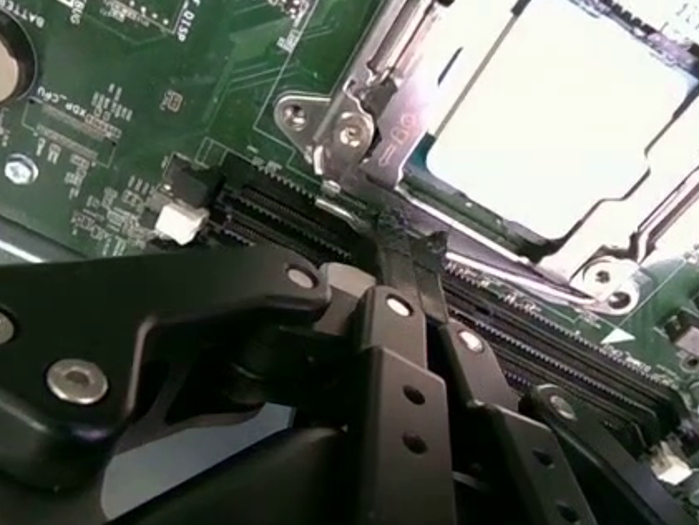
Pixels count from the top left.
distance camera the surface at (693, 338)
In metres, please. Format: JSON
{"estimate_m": 0.166}

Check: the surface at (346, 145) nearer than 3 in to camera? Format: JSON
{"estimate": false}

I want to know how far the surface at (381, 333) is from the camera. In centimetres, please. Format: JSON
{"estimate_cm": 10.6}

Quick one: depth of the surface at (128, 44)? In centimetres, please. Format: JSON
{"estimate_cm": 14.4}

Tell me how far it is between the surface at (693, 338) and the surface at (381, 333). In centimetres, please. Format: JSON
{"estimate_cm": 10.2}

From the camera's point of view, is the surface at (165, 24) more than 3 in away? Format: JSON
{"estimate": true}

